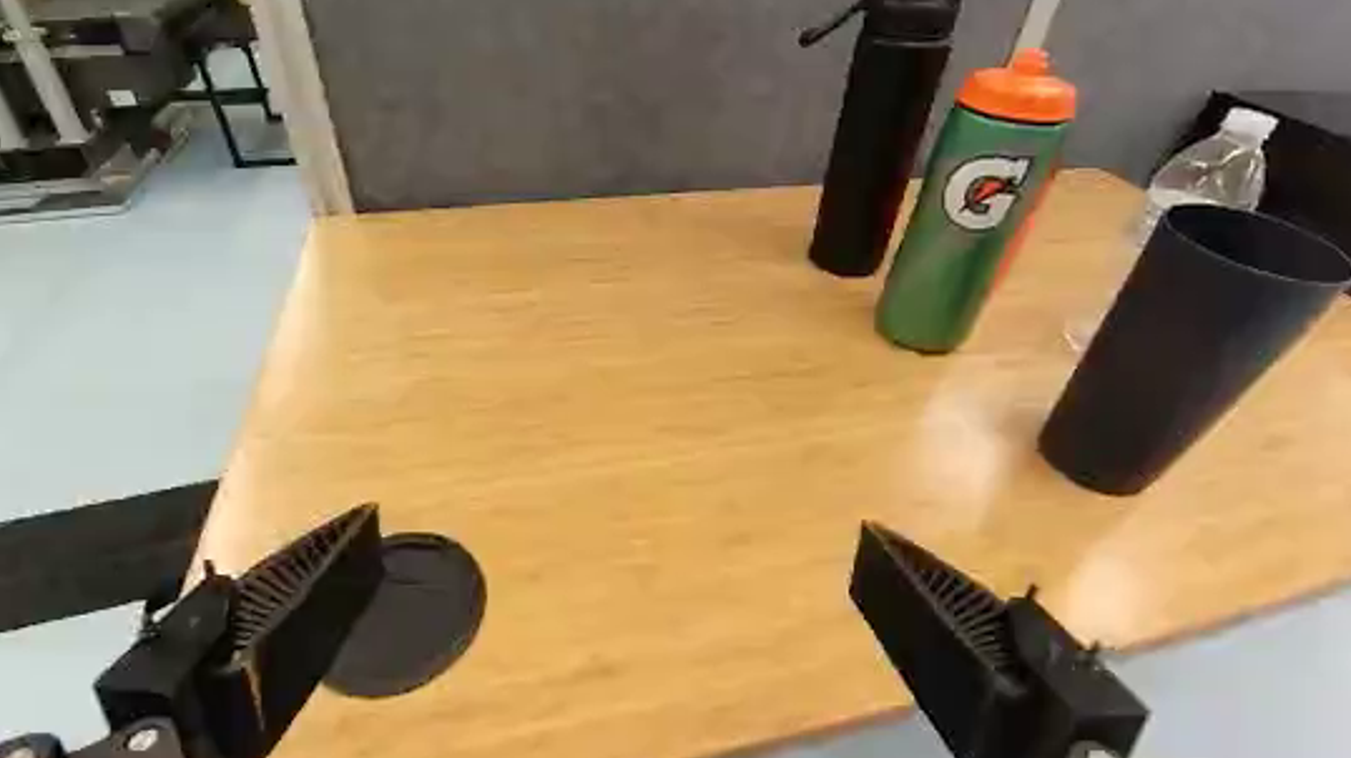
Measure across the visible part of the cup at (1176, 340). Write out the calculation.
Actual size ~ 8.7 cm
Edge pixels: (1121, 288), (1238, 398)
Size in pixels = sqrt((1238 - 1121)**2 + (398 - 288)**2) = 161 px
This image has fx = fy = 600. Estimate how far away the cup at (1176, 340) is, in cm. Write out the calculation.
Depth = focal length * actual size / size in pixels = 600 * 8.7 / 161 = 32.4 cm
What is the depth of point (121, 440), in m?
1.378
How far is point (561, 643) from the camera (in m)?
0.306
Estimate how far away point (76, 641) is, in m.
0.998
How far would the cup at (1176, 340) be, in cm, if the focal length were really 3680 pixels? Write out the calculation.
Depth = focal length * actual size / size in pixels = 3680 * 8.7 / 161 = 198.9 cm
